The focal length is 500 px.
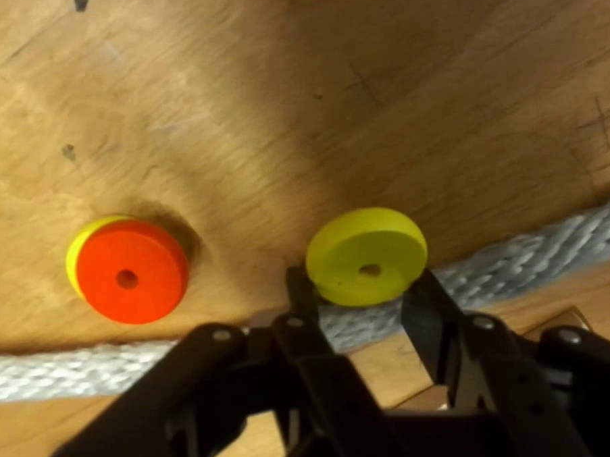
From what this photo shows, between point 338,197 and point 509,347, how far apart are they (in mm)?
72

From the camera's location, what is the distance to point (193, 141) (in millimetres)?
160

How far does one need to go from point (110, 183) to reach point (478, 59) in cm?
12.3

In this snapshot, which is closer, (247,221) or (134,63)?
(134,63)

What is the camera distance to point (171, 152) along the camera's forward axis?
16.1cm

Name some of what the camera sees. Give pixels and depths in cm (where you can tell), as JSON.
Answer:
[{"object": "yellow disc", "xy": [367, 256], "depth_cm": 15.2}, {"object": "rope", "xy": [13, 381]}, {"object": "red disc", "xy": [133, 260], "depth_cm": 15.5}]

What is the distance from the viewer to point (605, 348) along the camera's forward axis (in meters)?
0.120

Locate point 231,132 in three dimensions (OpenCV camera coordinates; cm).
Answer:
(-2.4, -3.1, 15.9)

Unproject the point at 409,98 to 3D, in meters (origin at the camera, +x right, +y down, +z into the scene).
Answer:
(0.032, -0.040, 0.155)

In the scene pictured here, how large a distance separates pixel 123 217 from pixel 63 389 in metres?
0.072

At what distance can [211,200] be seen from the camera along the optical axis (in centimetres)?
16.8

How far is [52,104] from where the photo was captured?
155 mm

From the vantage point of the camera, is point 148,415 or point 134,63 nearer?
point 148,415

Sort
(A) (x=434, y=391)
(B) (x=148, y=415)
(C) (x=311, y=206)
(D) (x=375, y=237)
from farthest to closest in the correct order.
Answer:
1. (A) (x=434, y=391)
2. (C) (x=311, y=206)
3. (D) (x=375, y=237)
4. (B) (x=148, y=415)

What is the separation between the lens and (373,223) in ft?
0.486

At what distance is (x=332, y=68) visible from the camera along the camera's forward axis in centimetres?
15.1

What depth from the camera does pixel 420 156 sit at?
16.3cm
